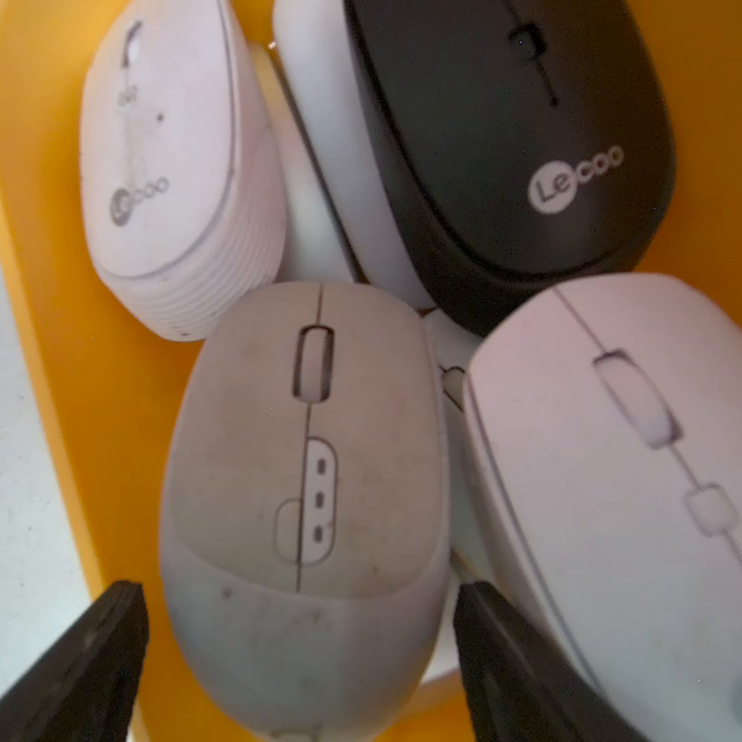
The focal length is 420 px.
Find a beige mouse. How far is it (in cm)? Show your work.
Pixel: (307, 482)
Endpoints: (161, 511), (447, 511)
Span in the image = 447 − 161 = 286 px
Physical span ≈ 6.1 cm
Distance from the camera = focal length × physical span ÷ span in the image = 420 × 6.1 ÷ 286 = 9.0 cm
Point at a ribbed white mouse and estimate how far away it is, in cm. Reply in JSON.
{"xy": [172, 167], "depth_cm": 11.4}
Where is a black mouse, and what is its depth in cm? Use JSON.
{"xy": [524, 142], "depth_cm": 9.3}
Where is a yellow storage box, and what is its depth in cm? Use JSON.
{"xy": [36, 321], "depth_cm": 11.4}
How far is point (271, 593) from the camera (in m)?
0.08
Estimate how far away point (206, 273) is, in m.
0.12
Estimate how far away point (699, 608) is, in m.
0.07
